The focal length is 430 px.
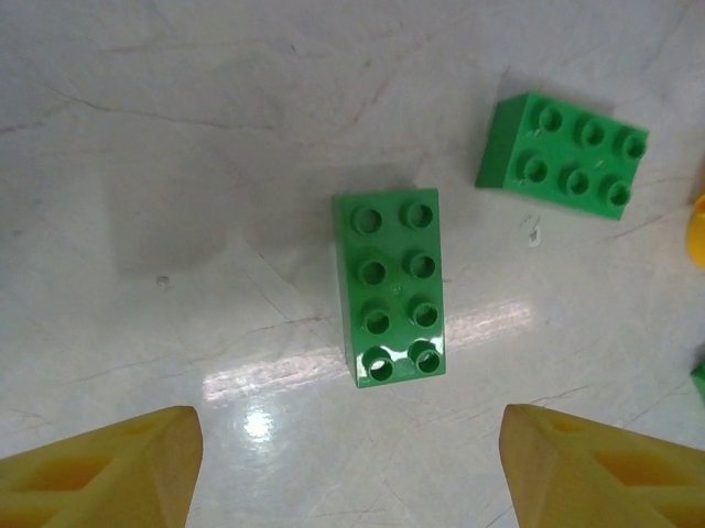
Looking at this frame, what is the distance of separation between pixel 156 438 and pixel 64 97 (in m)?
0.110

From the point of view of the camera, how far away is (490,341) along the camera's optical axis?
17.1 cm

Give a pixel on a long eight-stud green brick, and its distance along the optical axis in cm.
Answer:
[392,289], 13.8 cm

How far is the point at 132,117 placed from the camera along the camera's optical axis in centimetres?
13.3

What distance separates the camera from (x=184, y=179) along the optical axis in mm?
139

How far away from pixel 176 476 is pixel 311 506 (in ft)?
0.349

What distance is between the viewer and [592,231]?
0.170m

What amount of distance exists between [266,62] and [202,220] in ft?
0.180

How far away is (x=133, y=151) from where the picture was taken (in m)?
0.135

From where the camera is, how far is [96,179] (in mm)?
135

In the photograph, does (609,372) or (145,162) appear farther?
(609,372)

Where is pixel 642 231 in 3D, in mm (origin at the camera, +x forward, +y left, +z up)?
(174, -120, 14)

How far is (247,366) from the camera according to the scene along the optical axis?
0.155 m

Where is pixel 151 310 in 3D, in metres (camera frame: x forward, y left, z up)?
(0.145, 0.066, -0.015)

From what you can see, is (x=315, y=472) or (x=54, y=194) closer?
(x=54, y=194)

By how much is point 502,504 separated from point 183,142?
0.194 metres

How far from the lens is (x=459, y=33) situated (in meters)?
0.146

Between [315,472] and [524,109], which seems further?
[315,472]
